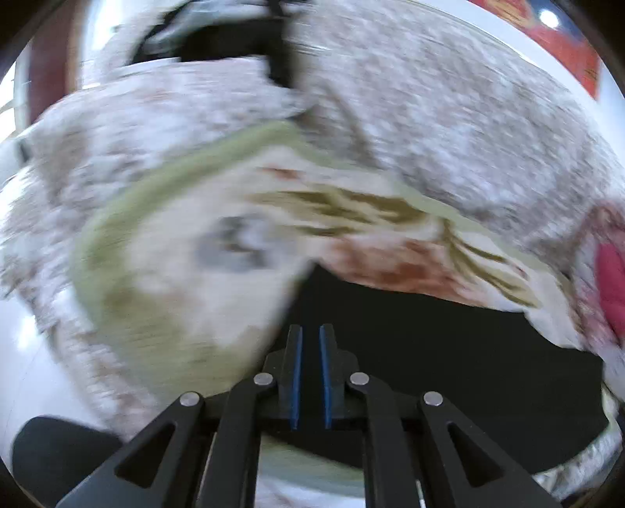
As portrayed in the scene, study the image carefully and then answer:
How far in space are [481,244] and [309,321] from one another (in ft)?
1.22

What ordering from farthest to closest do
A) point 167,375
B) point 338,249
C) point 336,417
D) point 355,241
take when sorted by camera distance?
1. point 355,241
2. point 338,249
3. point 167,375
4. point 336,417

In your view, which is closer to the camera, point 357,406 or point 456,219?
point 357,406

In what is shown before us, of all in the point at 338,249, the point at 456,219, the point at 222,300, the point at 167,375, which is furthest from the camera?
the point at 456,219

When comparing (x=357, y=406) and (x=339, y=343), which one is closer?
(x=357, y=406)

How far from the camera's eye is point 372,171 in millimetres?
399

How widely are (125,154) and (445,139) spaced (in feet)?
1.82

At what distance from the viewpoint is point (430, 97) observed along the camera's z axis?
14.36 inches

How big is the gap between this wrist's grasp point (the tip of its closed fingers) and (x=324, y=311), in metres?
0.07

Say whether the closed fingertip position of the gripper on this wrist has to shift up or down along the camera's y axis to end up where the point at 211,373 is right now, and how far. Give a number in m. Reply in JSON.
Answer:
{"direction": "down", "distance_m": 0.035}

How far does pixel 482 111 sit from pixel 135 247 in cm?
65.0

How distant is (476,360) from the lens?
190 millimetres

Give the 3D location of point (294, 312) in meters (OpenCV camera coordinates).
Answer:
(-0.012, 0.036, 0.189)

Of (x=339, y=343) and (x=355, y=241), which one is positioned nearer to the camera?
(x=339, y=343)

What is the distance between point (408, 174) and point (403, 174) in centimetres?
1.1

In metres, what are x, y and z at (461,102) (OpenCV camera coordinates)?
(0.329, -0.359, 0.348)

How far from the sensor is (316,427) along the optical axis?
0.452ft

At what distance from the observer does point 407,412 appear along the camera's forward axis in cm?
6.4

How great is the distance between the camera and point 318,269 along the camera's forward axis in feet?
0.75

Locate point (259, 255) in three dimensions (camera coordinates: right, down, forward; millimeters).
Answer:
(-44, -11, 209)

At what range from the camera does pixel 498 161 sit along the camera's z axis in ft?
1.22

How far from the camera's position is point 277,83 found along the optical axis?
393 millimetres

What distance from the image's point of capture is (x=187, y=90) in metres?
0.23

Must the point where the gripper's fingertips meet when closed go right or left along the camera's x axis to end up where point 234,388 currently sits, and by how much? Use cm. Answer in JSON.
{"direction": "left", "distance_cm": 2.5}

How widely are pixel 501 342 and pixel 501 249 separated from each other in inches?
10.73

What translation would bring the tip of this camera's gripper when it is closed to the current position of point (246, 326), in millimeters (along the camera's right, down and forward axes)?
(-45, 7, 36)

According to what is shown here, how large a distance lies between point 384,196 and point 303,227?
0.18 m
